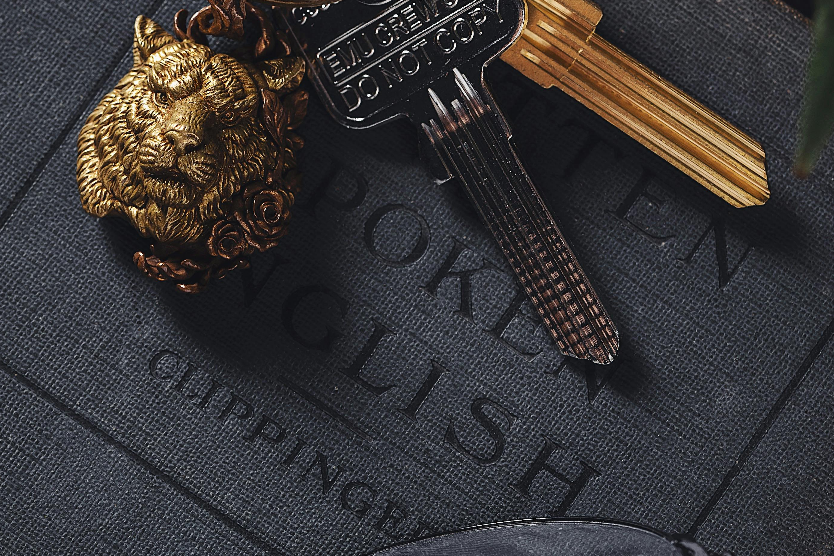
the black headed key at column 447, row 86 → the gold lion head charm at column 195, row 153 length (mm) ... 30
depth of the black headed key at column 447, row 86 (mm) ... 204
the point at column 33, row 45 depth (from camera) (mm) ... 210
depth of the point at column 633, row 370 (mm) ... 208
the gold lion head charm at column 195, row 153 camera range (mm) ... 196
the point at column 224, row 187 / the brass key at column 573, row 19 distance (mm) ... 43
